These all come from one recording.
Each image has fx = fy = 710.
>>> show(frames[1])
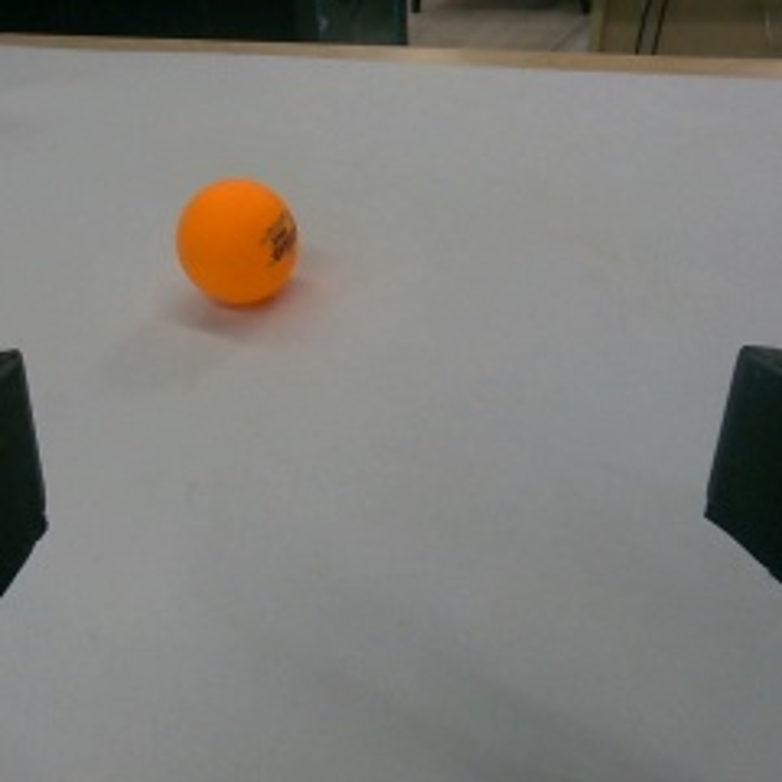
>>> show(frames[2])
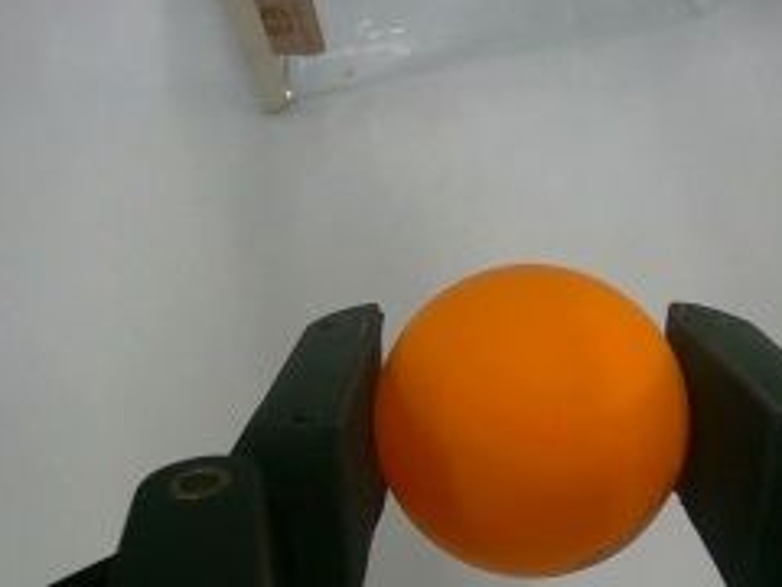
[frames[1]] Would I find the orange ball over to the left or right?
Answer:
Left
